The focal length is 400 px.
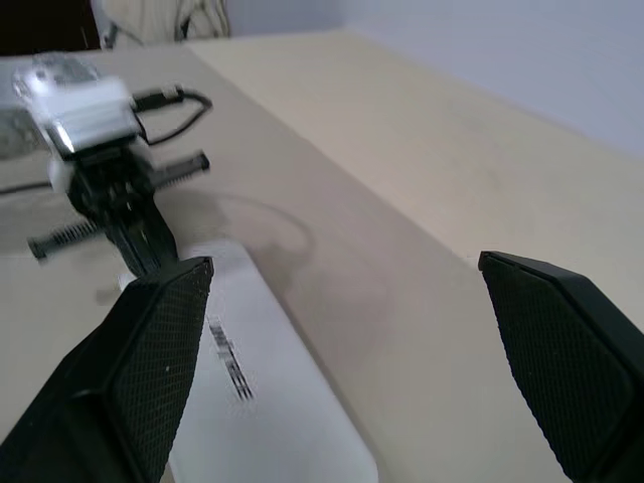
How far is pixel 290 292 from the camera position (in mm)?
298

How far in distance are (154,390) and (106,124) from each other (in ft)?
0.663

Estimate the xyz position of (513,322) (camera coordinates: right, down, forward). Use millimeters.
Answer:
(43, 18, 85)

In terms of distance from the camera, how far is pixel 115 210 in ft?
0.798

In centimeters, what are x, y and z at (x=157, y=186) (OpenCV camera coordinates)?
(-10.1, -3.4, 24.9)

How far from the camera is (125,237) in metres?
0.247

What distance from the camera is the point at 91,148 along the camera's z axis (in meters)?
0.221

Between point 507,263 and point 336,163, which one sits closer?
point 507,263

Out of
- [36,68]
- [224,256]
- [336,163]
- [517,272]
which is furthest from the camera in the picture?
[336,163]

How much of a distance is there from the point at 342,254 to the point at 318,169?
0.142m

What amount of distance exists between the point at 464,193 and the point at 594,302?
14.86 inches

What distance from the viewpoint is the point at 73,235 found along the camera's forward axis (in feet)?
0.848

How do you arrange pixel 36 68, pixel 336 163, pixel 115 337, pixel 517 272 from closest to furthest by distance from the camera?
pixel 115 337
pixel 517 272
pixel 36 68
pixel 336 163

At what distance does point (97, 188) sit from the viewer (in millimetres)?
233

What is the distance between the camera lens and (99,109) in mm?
221

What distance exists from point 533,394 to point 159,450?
7.2 cm

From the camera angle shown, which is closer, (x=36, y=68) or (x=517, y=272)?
(x=517, y=272)

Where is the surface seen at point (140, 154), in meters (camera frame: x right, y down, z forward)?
(-0.112, -0.054, 0.249)

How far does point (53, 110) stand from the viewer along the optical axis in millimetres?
210

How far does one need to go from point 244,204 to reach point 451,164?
0.834 feet

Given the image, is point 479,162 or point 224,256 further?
point 479,162

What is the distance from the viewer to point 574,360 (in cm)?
6.6

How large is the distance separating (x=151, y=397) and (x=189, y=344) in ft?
0.063
